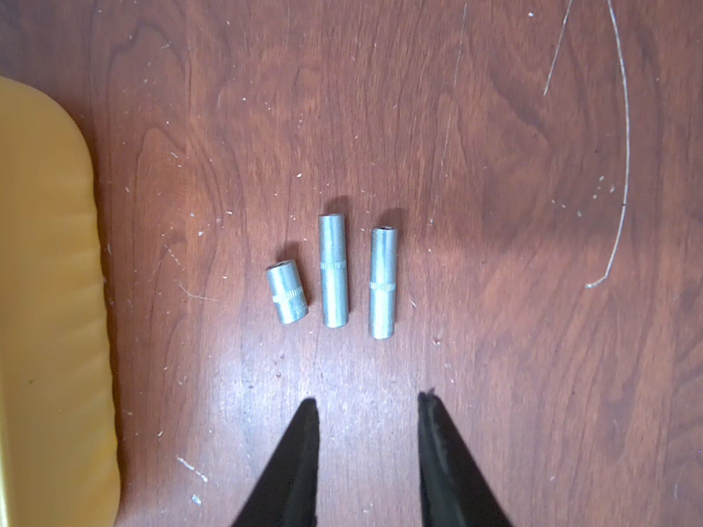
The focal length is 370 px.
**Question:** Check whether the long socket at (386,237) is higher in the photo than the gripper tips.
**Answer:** Yep.

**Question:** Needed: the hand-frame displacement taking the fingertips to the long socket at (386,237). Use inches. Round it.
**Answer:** 0 in right, 0 in up, 3 in forward.

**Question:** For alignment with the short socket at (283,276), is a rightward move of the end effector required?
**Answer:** Nope.

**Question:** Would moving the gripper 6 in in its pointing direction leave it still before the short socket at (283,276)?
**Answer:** Nope.

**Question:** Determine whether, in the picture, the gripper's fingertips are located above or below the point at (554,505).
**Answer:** Above.

